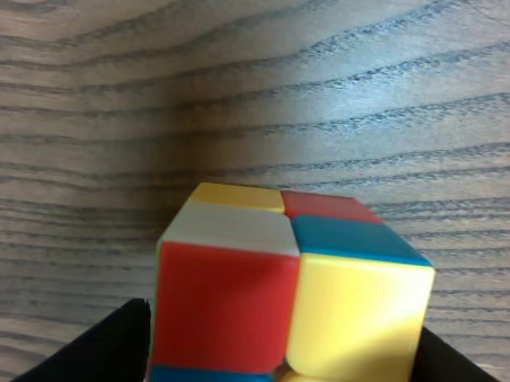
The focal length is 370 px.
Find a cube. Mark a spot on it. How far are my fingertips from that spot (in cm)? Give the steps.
Where the fingertips would meet: pixel (261, 316), depth ≈ 9.5 cm
Cube: pixel (367, 276), depth ≈ 6.7 cm
Ahead = object depth − fingertip depth = 6.7 − 9.5 = -2.8 cm
Right of the fingertips ≈ 2.0 cm
Down from the fingertips ≈ -1.7 cm
Total distance = √(ahead² + right² + down²) = √((-2.8)² + 2.0² + (-1.7)²) = 3.8 cm
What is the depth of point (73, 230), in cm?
11.9
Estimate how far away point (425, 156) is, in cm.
11.5
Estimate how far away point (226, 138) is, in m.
0.113
